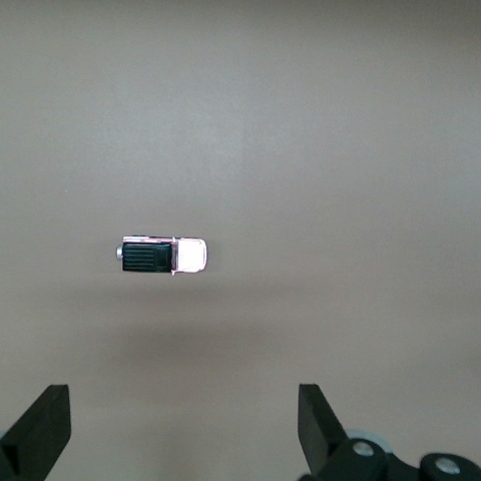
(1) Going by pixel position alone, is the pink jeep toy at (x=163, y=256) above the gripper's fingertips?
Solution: Yes.
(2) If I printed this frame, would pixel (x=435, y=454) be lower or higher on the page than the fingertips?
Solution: Pixel (x=435, y=454) is lower in the frame.
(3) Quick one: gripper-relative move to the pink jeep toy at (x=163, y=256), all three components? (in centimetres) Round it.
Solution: I'd say 6 cm to the left, 1 cm up and 40 cm forward.
